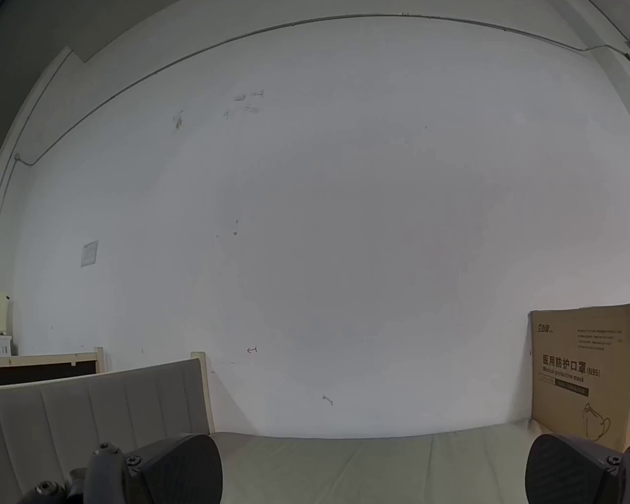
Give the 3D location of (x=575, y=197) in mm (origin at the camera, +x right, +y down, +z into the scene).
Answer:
(1313, -367, 981)

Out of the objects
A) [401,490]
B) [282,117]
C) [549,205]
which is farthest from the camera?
[282,117]

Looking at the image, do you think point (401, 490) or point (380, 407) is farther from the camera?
point (380, 407)

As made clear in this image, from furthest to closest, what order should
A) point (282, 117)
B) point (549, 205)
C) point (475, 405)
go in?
point (282, 117) > point (549, 205) > point (475, 405)

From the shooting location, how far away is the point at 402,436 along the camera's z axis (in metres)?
0.928

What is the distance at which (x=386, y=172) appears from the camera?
4.076 feet

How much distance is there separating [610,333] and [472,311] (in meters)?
0.588

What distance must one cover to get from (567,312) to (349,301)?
0.870 m

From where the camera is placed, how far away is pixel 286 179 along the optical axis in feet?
4.448

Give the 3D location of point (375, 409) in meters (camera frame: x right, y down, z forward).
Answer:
(0.234, 0.649, 0.991)

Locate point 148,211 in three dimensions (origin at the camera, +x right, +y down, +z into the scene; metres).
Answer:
(-1.047, -0.286, 1.554)

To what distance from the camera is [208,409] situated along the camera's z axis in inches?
44.31

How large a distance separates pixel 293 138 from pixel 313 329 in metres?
0.975

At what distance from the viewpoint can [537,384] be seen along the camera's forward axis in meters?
0.805

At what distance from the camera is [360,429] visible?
3.223 feet

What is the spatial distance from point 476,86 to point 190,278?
1.893m

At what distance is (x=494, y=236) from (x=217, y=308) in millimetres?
1324

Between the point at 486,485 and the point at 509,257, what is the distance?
0.941 meters

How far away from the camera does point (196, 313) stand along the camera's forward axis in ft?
4.258

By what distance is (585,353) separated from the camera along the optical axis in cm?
53.4

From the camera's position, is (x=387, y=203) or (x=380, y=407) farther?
(x=387, y=203)

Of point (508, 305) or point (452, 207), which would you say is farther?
point (452, 207)

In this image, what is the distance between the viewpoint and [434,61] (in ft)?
4.511
